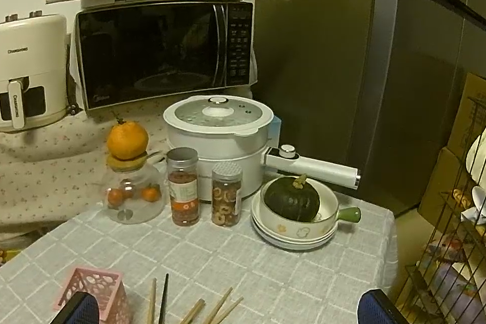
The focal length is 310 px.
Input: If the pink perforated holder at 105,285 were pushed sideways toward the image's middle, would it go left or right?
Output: Right
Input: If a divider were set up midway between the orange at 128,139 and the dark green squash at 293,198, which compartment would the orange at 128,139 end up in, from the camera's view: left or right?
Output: Left
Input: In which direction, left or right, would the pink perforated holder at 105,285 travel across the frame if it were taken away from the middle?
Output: Left
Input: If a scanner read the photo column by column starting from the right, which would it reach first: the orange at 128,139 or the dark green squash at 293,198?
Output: The dark green squash
